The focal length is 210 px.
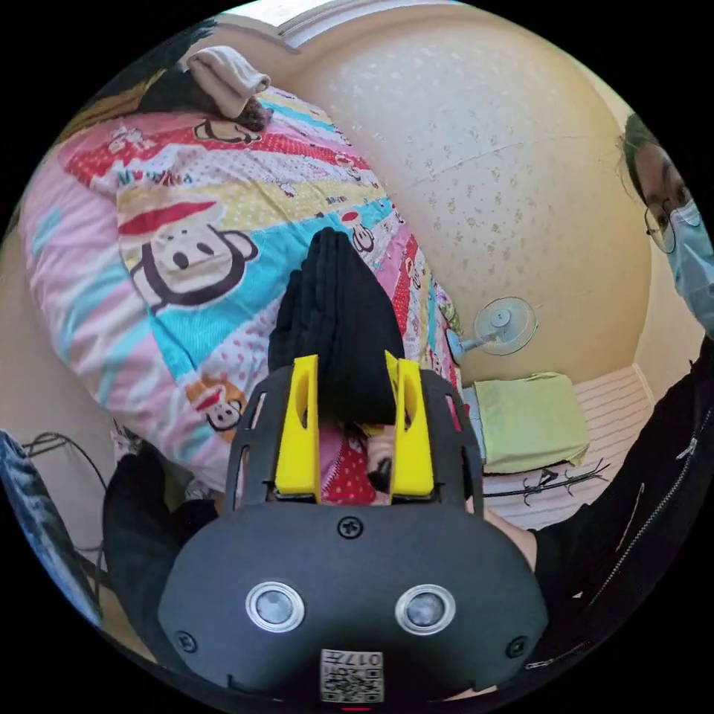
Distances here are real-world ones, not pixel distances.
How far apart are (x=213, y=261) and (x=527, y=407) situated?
2.89m

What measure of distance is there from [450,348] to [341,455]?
4.714ft

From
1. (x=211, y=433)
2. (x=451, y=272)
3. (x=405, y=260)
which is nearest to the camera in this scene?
(x=211, y=433)

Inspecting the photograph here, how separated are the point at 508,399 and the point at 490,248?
176.0cm

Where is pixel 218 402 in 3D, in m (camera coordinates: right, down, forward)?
(-0.164, 0.045, 0.206)

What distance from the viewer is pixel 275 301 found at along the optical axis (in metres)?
0.33

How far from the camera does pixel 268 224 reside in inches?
13.53

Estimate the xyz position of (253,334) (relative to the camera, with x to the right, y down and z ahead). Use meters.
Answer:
(-0.160, -0.044, 0.286)

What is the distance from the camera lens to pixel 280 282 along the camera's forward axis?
0.35 m

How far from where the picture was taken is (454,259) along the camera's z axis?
1.61 m

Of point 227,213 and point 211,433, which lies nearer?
point 211,433

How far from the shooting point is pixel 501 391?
2.30 m

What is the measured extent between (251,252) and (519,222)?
198.2 cm

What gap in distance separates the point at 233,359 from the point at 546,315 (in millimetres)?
2583

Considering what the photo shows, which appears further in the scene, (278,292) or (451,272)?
(451,272)

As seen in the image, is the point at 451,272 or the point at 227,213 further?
the point at 451,272

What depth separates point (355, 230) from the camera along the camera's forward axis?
0.67 meters

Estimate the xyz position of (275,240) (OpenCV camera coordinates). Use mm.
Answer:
(-169, -244, 355)

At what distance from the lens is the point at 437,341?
1.28 metres

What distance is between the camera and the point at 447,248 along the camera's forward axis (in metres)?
1.55

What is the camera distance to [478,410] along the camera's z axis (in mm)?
2315

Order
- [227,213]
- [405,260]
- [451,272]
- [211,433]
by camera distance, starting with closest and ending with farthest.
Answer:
[211,433]
[227,213]
[405,260]
[451,272]

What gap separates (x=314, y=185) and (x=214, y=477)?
801 mm
